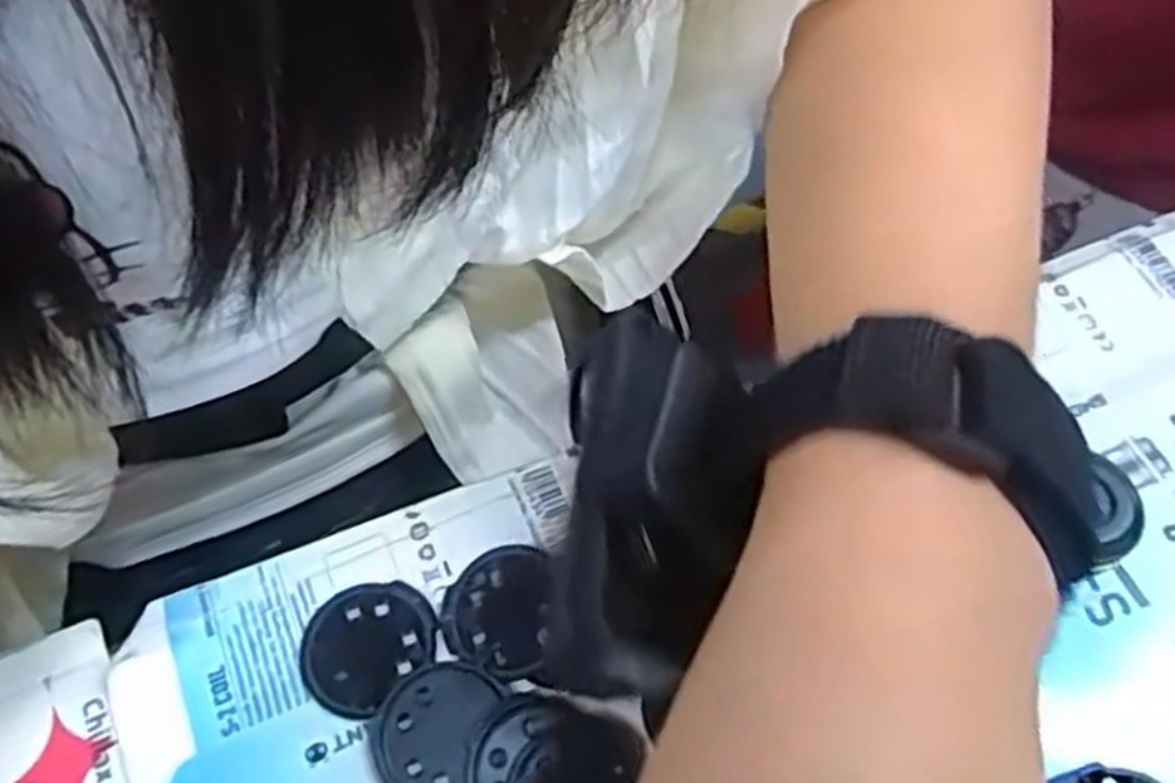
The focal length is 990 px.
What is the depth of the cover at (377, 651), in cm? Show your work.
Endpoints: (310, 696), (421, 593)
True span: about 3.4 cm
Span in pixels = sqrt((421 - 310)^2 + (696 - 593)^2) = 151 px
Depth = focal length * true span / span in pixels = 990 * 3.4 / 151 = 22.3 cm
